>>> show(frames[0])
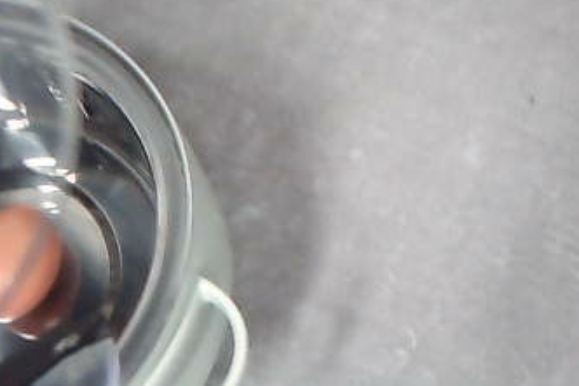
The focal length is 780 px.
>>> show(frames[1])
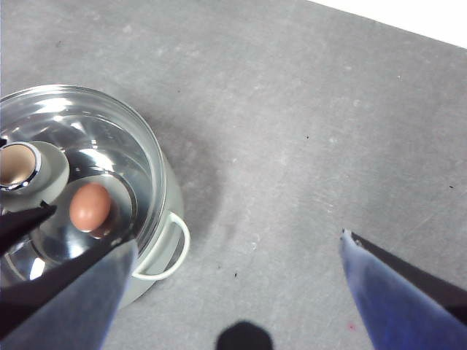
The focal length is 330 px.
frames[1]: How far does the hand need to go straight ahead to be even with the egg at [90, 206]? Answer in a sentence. Projected onto the approach axis, the distance from the fingertips to the egg at [90, 206] comes to 228 mm.
